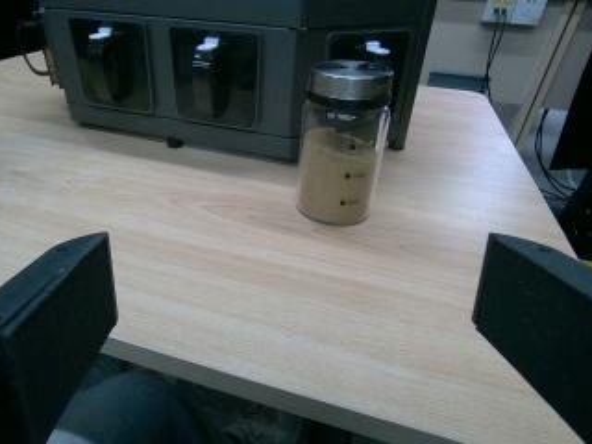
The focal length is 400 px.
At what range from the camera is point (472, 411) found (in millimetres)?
174

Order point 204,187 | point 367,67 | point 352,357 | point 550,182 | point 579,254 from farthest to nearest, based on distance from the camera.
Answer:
point 550,182, point 579,254, point 204,187, point 367,67, point 352,357

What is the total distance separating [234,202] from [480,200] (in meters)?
0.197

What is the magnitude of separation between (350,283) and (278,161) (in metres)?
0.169

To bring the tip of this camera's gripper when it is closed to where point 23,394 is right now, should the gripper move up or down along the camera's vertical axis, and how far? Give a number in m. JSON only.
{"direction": "down", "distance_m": 0.020}

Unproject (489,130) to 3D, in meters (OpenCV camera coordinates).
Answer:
(0.222, -0.106, 0.488)

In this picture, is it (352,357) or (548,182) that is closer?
(352,357)

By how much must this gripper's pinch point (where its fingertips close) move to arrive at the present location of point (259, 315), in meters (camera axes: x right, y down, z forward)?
(-0.017, 0.042, 0.096)

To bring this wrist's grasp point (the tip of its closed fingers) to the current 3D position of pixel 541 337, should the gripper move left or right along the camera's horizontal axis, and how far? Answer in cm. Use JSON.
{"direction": "right", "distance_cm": 4.9}

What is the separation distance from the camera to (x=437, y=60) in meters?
1.583

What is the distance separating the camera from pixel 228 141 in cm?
37.0

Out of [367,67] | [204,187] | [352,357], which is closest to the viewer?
[352,357]

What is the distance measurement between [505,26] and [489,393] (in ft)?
5.328

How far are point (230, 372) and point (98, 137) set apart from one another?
0.316 m

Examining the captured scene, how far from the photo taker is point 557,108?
1564 millimetres

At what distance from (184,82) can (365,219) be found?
0.648 ft

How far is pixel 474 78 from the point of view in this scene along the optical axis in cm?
157.8

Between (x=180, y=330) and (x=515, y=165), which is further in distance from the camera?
(x=515, y=165)

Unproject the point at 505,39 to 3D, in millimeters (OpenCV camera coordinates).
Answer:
(737, -644, 1490)

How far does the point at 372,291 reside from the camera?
233 mm

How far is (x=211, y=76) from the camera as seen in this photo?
0.315 m

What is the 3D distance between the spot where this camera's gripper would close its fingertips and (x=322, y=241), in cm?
15.8

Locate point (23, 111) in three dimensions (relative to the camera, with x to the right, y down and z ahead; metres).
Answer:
(-0.321, -0.130, 0.443)

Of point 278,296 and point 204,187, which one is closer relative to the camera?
point 278,296

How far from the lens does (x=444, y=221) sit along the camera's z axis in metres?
0.306

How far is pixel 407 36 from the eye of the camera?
1.094 feet

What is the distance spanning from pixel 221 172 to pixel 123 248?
0.411ft
